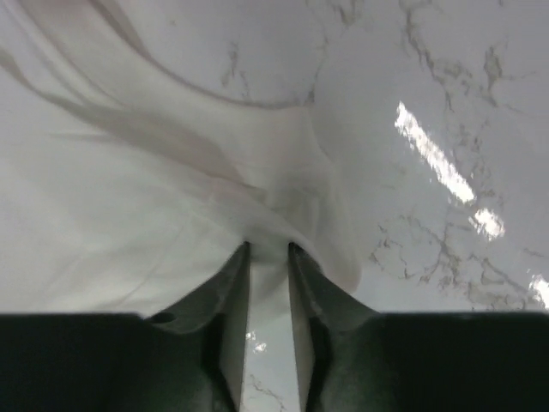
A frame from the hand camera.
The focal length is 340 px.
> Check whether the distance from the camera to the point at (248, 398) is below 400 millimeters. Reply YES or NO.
YES
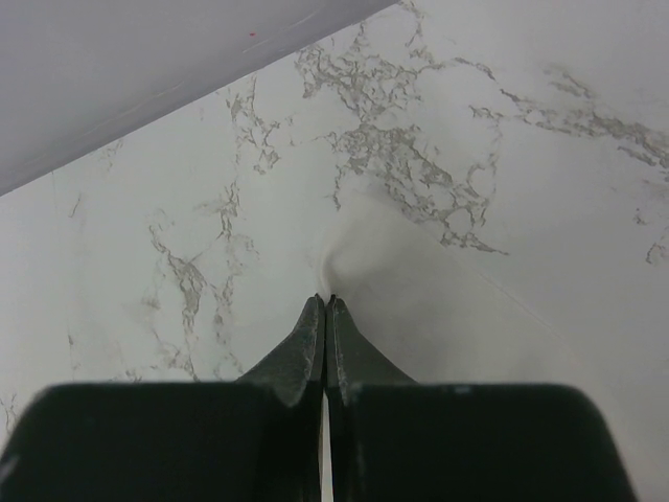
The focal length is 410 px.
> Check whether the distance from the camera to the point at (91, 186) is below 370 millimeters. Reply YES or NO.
YES
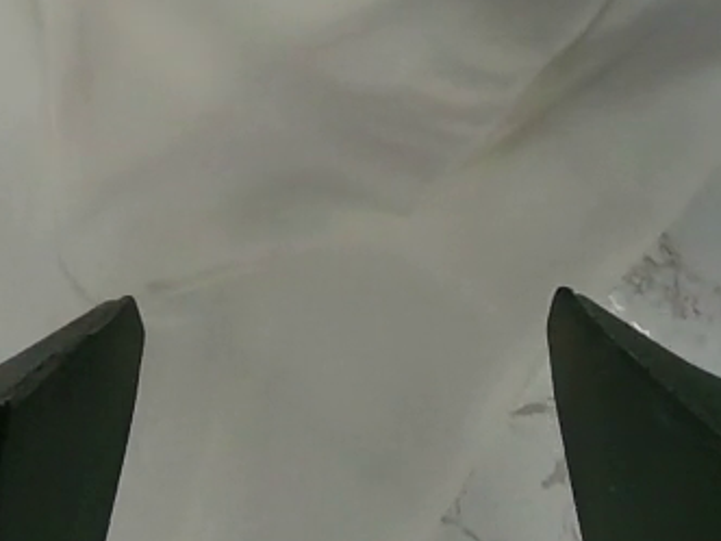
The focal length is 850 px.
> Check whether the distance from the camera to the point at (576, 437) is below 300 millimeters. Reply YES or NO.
YES
